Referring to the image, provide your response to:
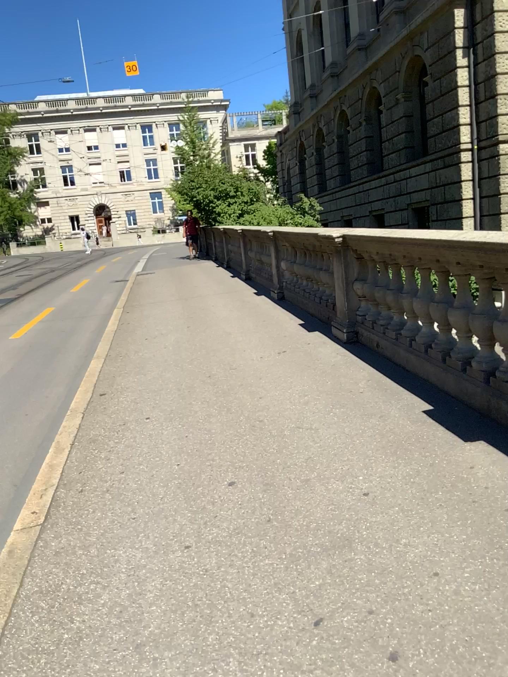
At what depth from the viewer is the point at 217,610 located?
205 centimetres

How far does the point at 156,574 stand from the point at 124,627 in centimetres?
30

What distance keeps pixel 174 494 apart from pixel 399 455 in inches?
47.8

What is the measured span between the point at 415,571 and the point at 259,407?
2082mm

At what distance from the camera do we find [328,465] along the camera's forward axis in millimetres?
3037

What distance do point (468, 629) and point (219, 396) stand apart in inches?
111

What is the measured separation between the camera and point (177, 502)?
286 centimetres

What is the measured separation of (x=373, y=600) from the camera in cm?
200

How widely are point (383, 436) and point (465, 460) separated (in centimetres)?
55

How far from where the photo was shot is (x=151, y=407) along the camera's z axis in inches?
171

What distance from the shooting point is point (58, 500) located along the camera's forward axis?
3.03 meters

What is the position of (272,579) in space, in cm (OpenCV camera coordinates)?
(7, 94, 219)

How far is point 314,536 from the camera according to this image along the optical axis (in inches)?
95.4

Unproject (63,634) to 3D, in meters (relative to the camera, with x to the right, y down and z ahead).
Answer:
(-0.69, 1.07, 2.02)

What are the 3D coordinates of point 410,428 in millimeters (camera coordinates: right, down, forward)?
(919, 545, 3338)

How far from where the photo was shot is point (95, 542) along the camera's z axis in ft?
8.49

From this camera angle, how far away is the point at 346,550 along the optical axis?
2.30 metres
